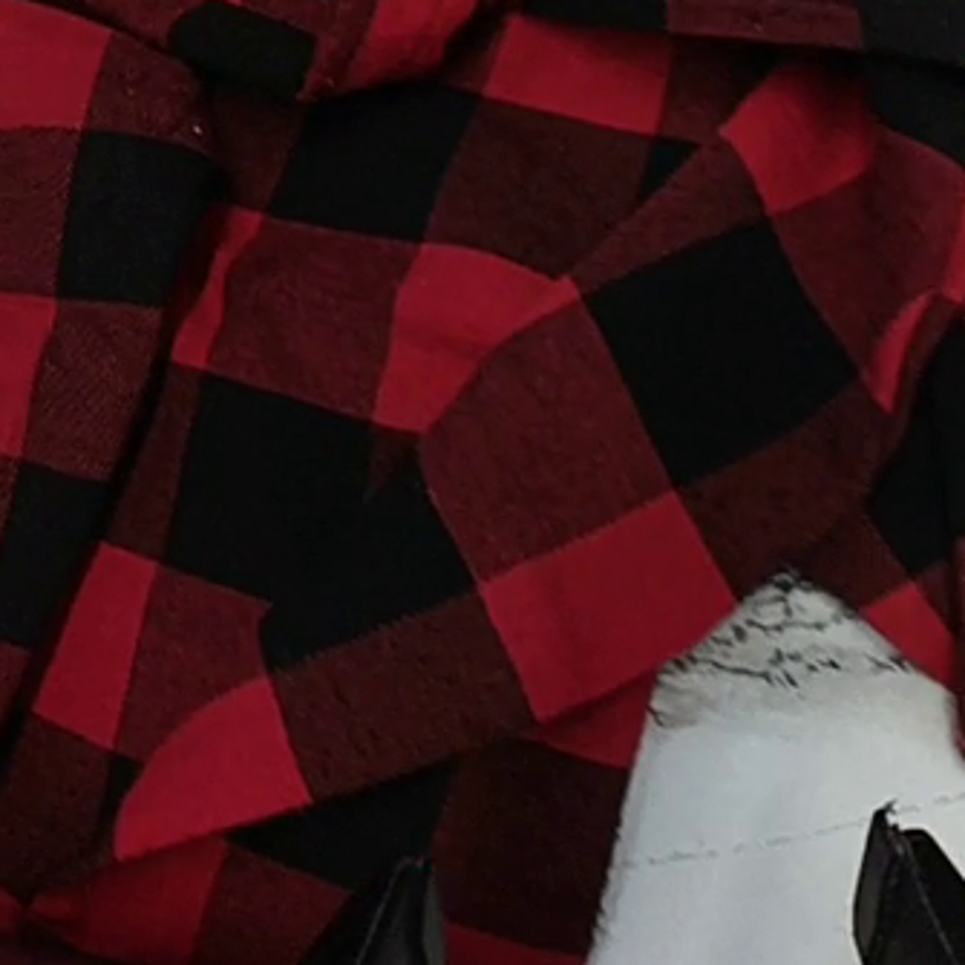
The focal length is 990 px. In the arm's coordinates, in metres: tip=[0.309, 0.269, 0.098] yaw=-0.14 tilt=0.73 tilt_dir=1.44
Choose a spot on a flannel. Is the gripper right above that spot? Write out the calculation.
Flannel: pixel (514, 226)
Spot straight below the gripper: (626, 808)
Error right in the picture ~ -0.020 m
Error up in the picture ~ 0.113 m
Picture right, in the arm's axes = (cos(yaw), sin(yaw)) = (cos(-0.14), sin(-0.14)) = (0.990, -0.140)
Picture up, in the arm's axes = (-sin(yaw), cos(yaw)) = (0.140, 0.990)
Move = error right * picture right + error up * picture up = -0.020 * (0.990, -0.140) + 0.113 * (0.140, 0.990) = (-0.004, 0.115) m
New position = tip + move = (0.309, 0.269) + (-0.004, 0.115) = (0.305, 0.384) m
Length of the move = sqrt((-0.004)**2 + 0.115**2) = 0.115 m
Lined up (within 0.02 m)? 0.115 >= 0.02, so no
